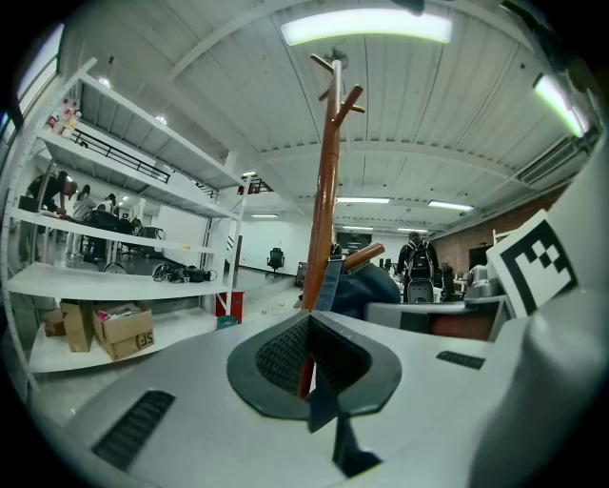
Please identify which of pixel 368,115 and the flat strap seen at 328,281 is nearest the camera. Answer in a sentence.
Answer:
The flat strap seen at 328,281 is closer to the camera.
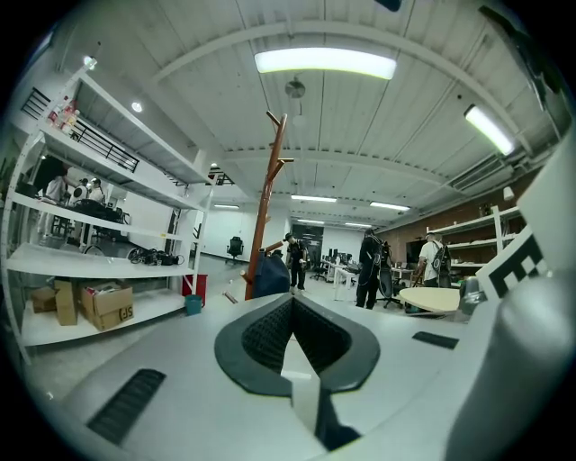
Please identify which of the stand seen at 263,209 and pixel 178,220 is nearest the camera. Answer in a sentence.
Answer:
The stand seen at 263,209 is closer to the camera.
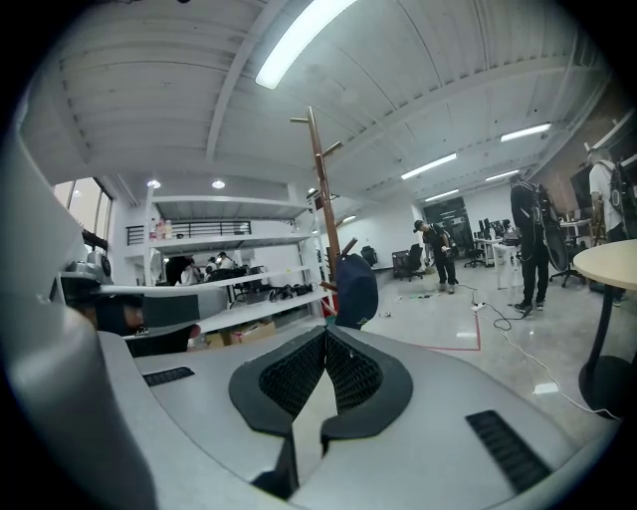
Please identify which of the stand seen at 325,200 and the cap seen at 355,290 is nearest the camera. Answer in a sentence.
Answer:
The cap is closer to the camera.
